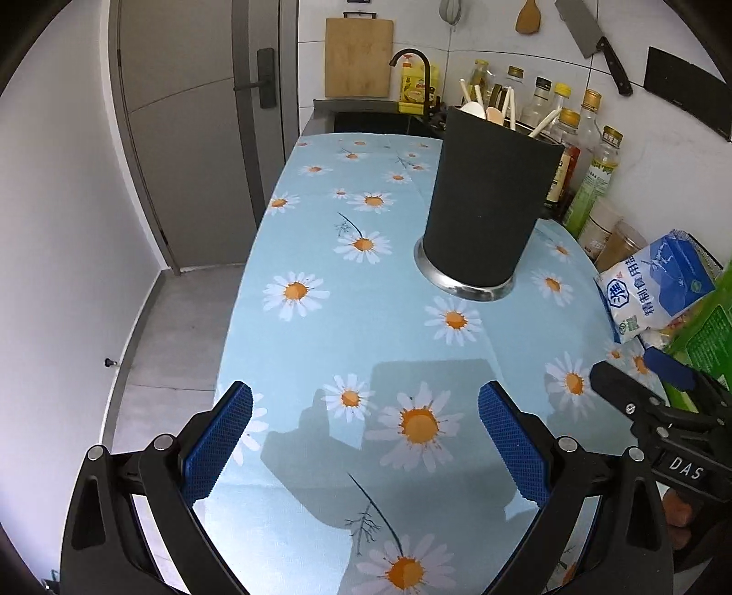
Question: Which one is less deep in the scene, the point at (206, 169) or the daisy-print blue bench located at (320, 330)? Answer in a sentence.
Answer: Between the point at (206, 169) and the daisy-print blue bench located at (320, 330), the one that comes first in depth is the daisy-print blue bench located at (320, 330).

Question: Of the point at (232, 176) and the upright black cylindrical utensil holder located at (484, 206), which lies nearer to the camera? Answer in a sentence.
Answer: Between the point at (232, 176) and the upright black cylindrical utensil holder located at (484, 206), the one closer to the camera is the upright black cylindrical utensil holder located at (484, 206).

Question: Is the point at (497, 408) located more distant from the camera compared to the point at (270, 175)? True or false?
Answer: false

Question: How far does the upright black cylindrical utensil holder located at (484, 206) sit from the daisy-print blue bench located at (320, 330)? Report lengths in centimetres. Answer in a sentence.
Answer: In the real scene, the daisy-print blue bench located at (320, 330) and the upright black cylindrical utensil holder located at (484, 206) are separated by 16.8 cm, point to point.

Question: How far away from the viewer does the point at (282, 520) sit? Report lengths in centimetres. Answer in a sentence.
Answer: In this image, the depth of the point at (282, 520) is roughly 13.1 cm.

